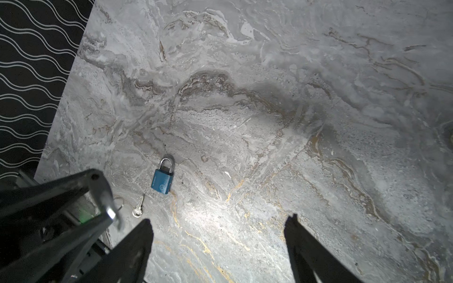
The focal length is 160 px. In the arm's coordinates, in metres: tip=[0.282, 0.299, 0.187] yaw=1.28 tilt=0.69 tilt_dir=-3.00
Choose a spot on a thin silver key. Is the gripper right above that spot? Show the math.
Thin silver key: pixel (137, 211)
Where the gripper would land: (252, 186)
Offset right in the picture: about -0.228 m
Offset up in the picture: about -0.053 m
Picture right, in the arm's axes = (cos(yaw), sin(yaw)) = (cos(1.28), sin(1.28)) = (0.287, 0.958)
Picture up, in the arm's axes = (-sin(yaw), cos(yaw)) = (-0.958, 0.287)
Move = offset right * picture right + offset up * picture up = -0.228 * (0.287, 0.958) + (-0.053) * (-0.958, 0.287) = (-0.015, -0.234) m
New position = tip + move = (0.282, 0.299) + (-0.015, -0.234) = (0.267, 0.065) m
Distance to move = sqrt((-0.015)^2 + (-0.234)^2) = 0.234 m
Lined up (within 0.02 m)? 0.234 >= 0.02, so no
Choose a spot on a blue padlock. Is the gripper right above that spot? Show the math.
Blue padlock: pixel (162, 179)
Where the gripper would land: (252, 186)
Offset right in the picture: about -0.163 m
Offset up in the picture: about 0.009 m
Picture right, in the arm's axes = (cos(yaw), sin(yaw)) = (cos(1.28), sin(1.28)) = (0.287, 0.958)
Picture up, in the arm's axes = (-sin(yaw), cos(yaw)) = (-0.958, 0.287)
Move = offset right * picture right + offset up * picture up = -0.163 * (0.287, 0.958) + 0.009 * (-0.958, 0.287) = (-0.055, -0.154) m
New position = tip + move = (0.282, 0.299) + (-0.055, -0.154) = (0.227, 0.145) m
Distance to move = sqrt((-0.055)^2 + (-0.154)^2) = 0.164 m
Lined up (within 0.02 m)? 0.164 >= 0.02, so no
